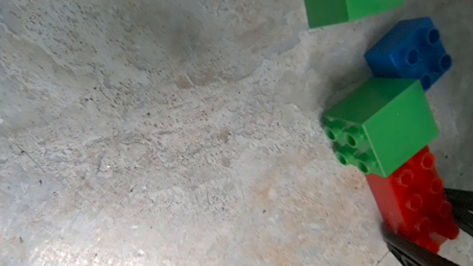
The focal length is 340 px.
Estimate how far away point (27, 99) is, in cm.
15.5
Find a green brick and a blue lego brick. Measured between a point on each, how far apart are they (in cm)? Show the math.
Green brick: pixel (380, 124), depth ~ 17.0 cm
Blue lego brick: pixel (408, 53), depth ~ 18.0 cm
Difference across the image ~ 4.0 cm
Depth difference = 18.0 - 17.0 = 1.0 cm
Distance = sqrt(difference across the image**2 + depth difference**2) = sqrt(4.0**2 + 1.0**2) = 4.1 cm
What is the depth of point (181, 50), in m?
0.170
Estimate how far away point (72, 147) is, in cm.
16.2
